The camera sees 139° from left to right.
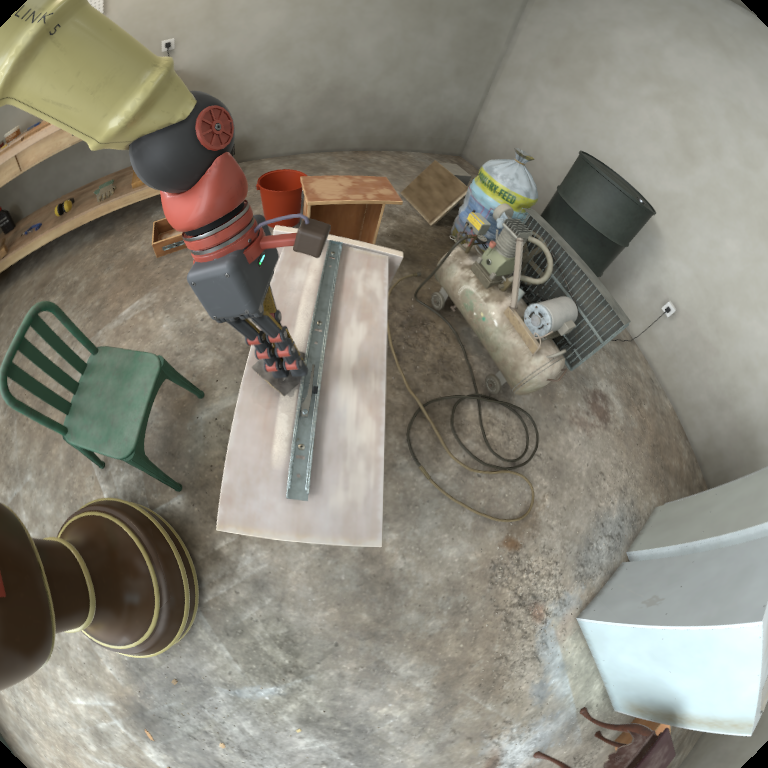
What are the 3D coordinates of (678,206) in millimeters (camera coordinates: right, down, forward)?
(1968, -1186, 1204)

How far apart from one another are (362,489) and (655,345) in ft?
8.334

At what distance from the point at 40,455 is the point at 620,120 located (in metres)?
3.881

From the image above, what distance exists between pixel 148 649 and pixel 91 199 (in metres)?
2.330

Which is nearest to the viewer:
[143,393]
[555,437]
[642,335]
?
[143,393]

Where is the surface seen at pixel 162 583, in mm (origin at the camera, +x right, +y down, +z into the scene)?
(-612, 552, 598)

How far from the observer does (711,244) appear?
1097 mm

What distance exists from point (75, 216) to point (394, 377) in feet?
7.014

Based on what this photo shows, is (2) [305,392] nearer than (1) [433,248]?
Yes

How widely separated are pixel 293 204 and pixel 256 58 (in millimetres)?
1296

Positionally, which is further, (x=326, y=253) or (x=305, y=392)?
(x=326, y=253)

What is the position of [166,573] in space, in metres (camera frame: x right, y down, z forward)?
(-0.613, 0.534, 0.629)

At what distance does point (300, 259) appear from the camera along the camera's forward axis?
49.6 centimetres

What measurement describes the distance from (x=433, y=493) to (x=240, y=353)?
92.6cm

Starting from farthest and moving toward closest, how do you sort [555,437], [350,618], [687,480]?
1. [687,480]
2. [555,437]
3. [350,618]

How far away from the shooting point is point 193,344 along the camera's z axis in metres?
1.149

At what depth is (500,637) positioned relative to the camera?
2.867ft

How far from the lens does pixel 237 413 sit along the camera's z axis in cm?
35.7

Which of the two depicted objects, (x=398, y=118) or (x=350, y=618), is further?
(x=398, y=118)

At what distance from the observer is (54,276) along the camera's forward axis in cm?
109.9

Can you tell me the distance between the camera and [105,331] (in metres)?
1.064

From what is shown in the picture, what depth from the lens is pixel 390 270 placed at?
23.57 inches

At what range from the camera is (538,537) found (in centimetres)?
109.3
